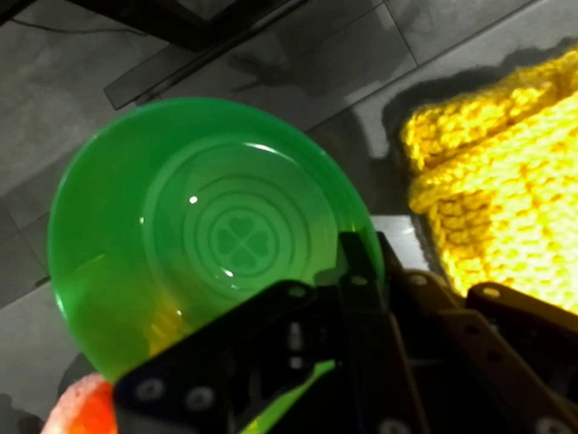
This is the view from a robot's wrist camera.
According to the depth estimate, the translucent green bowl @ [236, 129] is 16.8 centimeters from the camera.
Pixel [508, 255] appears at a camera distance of 18.4 centimeters.
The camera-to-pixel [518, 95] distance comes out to 17.4 centimeters.
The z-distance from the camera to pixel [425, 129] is 19.0 centimeters.
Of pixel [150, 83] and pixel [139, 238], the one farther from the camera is pixel [150, 83].
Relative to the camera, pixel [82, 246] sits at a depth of 17.1 centimeters.
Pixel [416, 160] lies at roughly 19.4 centimeters from the camera.
